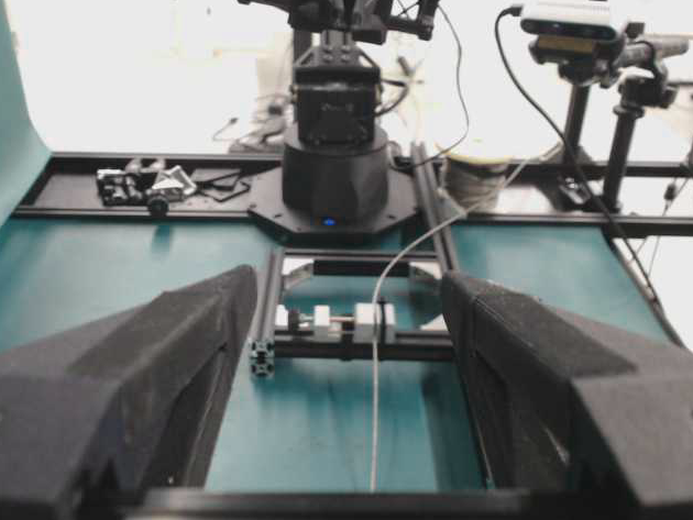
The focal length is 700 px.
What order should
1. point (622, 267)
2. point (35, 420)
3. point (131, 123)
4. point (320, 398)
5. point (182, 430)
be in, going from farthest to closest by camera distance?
point (131, 123) → point (622, 267) → point (320, 398) → point (182, 430) → point (35, 420)

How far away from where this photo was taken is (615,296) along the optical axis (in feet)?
2.33

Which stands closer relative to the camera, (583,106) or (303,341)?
(303,341)

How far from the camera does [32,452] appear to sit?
0.289ft

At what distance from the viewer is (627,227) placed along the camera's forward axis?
830mm

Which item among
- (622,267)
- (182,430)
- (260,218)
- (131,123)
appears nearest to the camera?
(182,430)

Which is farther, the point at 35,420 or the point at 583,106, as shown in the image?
the point at 583,106

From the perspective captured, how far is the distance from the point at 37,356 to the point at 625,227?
32.47 inches

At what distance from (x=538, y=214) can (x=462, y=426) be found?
376 millimetres

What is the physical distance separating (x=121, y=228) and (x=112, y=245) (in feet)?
0.14

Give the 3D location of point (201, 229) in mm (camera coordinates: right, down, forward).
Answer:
(-167, -36, 806)

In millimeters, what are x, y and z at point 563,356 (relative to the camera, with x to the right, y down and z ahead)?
(32, 14, 102)

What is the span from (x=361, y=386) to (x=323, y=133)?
327 millimetres

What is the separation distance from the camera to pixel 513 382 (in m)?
0.12

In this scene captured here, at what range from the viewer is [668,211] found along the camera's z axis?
87.3 cm

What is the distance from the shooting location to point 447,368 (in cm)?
60.2

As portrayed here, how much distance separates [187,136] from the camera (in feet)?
3.54

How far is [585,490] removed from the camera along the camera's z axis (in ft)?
0.30

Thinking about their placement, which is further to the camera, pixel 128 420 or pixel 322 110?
pixel 322 110

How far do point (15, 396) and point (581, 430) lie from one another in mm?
73

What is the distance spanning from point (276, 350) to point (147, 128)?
651mm

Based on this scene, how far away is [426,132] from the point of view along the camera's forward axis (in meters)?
1.08

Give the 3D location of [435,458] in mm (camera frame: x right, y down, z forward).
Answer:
(65, 146, 514)
